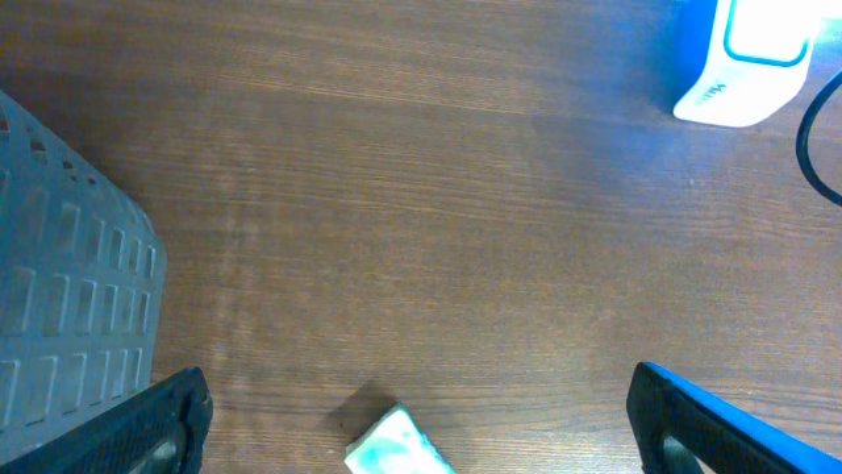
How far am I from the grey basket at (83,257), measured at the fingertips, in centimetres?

21.0

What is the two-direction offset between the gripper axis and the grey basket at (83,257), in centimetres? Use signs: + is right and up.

-17.2, -3.1

